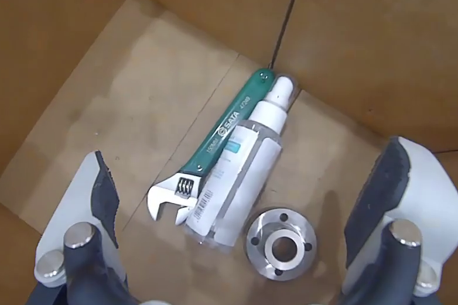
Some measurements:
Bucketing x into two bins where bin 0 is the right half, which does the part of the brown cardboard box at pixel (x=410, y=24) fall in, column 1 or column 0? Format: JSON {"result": "column 0"}
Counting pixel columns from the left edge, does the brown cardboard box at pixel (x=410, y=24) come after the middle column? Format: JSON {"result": "yes"}
